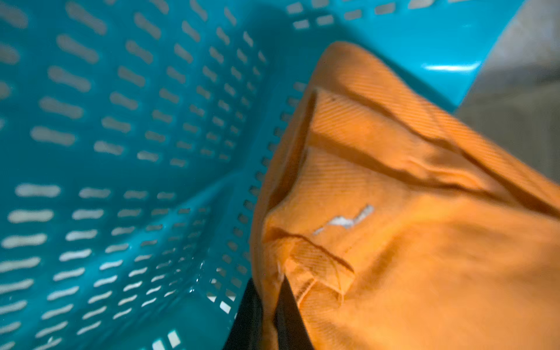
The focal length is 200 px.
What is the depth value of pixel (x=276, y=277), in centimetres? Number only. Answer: 8.2
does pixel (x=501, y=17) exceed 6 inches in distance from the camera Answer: no
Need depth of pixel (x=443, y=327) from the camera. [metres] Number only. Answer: 0.117
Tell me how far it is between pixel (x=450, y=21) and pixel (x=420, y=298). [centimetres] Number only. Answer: 13.6
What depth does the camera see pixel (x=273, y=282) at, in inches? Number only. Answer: 3.1
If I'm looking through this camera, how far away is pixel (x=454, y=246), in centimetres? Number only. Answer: 11.6
